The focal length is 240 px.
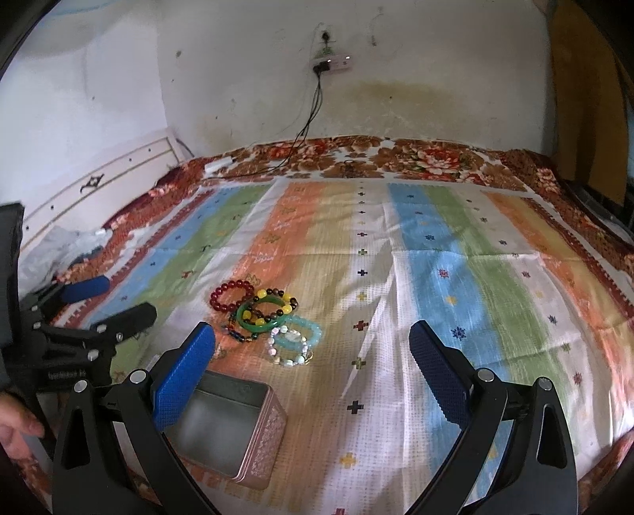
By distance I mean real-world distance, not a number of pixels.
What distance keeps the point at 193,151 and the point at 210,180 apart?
0.46 meters

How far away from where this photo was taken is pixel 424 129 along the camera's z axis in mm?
911

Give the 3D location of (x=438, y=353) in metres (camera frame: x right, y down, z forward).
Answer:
(0.048, 0.037, 0.082)

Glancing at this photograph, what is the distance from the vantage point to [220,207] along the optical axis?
69.4 cm

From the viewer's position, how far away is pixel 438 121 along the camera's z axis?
0.87 metres

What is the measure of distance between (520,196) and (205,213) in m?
1.10

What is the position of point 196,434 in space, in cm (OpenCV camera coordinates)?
(-12.9, 18.8, 18.8)

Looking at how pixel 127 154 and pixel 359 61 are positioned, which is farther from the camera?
pixel 127 154

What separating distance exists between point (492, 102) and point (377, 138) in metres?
0.63

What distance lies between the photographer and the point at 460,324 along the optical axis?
0.29 metres

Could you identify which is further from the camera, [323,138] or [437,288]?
[323,138]

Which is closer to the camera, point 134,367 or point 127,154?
point 134,367

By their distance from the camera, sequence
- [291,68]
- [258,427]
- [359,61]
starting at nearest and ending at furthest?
1. [258,427]
2. [359,61]
3. [291,68]

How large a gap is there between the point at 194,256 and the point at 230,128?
92.0 centimetres

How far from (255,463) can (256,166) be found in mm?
1033

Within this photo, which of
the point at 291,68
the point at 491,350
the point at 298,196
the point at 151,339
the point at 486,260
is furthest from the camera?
the point at 291,68

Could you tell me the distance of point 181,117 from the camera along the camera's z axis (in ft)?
3.50

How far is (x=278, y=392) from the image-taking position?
24.1 centimetres

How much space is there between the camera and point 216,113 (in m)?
1.04

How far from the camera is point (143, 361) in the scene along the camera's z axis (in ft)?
0.86

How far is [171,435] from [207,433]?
0.154ft

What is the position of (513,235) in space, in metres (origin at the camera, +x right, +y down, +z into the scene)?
(0.481, -0.060, 0.448)

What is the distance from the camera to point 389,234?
486mm
